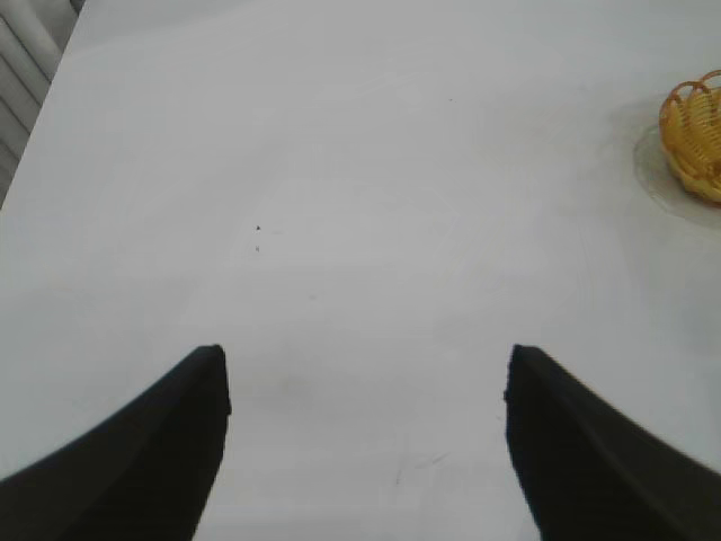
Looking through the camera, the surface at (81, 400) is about 14.4 inches away.
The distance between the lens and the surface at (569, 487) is 3.4 inches.
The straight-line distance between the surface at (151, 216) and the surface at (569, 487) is 16.4 inches.
